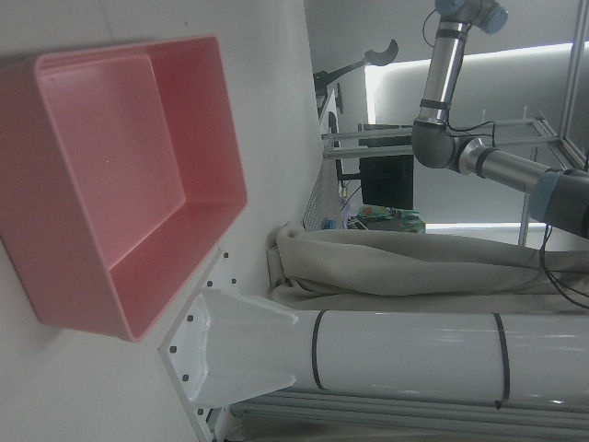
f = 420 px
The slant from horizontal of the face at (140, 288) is 89 degrees.
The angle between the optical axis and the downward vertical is 75 degrees.
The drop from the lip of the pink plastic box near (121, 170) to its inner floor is 99 millimetres.
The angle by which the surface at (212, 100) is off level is 88 degrees.
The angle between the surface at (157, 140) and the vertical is 90 degrees.
